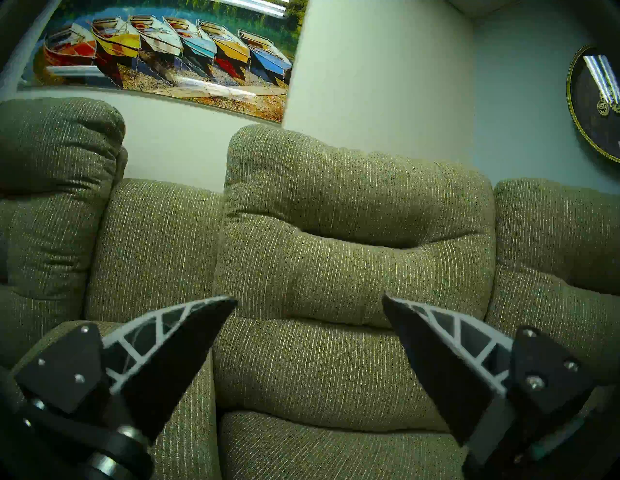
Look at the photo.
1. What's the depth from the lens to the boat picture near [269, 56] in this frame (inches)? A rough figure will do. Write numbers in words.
Thirty-four inches.
